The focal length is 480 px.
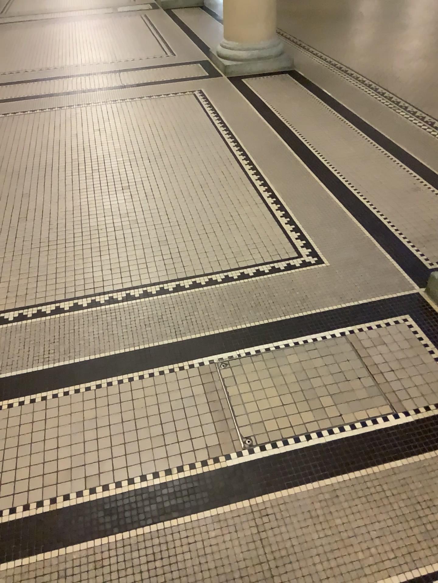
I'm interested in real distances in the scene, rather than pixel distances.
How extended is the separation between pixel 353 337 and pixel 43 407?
123 centimetres

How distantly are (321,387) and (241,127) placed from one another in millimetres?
2643

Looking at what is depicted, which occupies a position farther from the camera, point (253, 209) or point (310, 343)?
point (253, 209)

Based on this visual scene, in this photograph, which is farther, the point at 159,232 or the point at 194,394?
the point at 159,232

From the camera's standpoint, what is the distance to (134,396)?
180cm

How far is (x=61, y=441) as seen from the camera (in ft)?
5.42

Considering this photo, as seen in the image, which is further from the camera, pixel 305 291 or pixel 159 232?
pixel 159 232

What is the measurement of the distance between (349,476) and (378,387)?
39 centimetres

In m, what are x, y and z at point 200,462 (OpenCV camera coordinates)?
(-0.06, 0.57, 1.56)

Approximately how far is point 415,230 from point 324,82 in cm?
281

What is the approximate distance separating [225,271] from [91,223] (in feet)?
3.00

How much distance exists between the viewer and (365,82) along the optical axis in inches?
183

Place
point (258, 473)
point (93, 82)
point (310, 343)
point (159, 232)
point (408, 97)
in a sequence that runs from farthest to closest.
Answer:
1. point (93, 82)
2. point (408, 97)
3. point (159, 232)
4. point (310, 343)
5. point (258, 473)

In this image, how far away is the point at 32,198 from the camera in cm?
308

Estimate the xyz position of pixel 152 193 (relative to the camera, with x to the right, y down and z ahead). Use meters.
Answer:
(-0.41, -0.58, 3.03)

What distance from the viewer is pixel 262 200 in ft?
9.52

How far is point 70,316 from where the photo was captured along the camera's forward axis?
217 centimetres

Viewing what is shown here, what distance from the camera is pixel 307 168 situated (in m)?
3.21

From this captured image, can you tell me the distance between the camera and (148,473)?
1542 mm

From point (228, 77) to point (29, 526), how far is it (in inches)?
182

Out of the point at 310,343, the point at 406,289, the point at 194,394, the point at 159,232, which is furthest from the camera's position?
the point at 159,232

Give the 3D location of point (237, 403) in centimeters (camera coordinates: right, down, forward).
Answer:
(7, 43, 175)

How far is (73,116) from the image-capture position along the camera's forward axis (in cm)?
427
